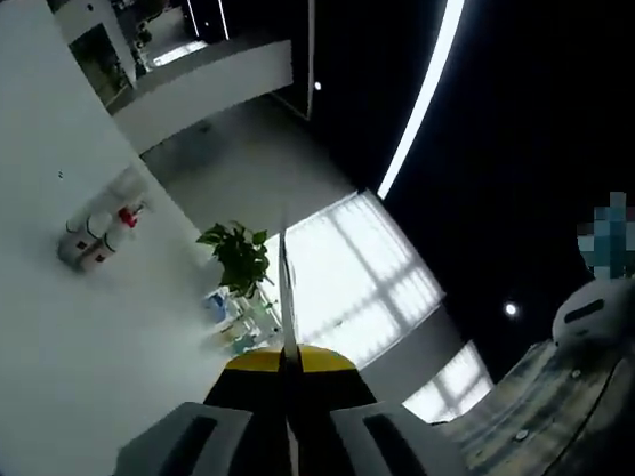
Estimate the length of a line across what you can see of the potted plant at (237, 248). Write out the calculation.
True size: about 30.9 cm
Edge pixels: (228, 228), (256, 285)
Apparent size = sqrt((256 - 228)^2 + (285 - 228)^2) = 64 px
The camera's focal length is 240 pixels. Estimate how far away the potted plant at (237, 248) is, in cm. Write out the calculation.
Depth = focal length * true size / apparent size = 240 * 30.9 / 64 = 115.9 cm
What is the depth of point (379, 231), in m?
2.749
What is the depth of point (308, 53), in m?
2.209
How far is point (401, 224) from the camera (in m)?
2.776
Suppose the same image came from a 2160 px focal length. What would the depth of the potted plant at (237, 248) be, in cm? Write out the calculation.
Depth = focal length * true size / apparent size = 2160 * 30.9 / 64 = 1042.9 cm
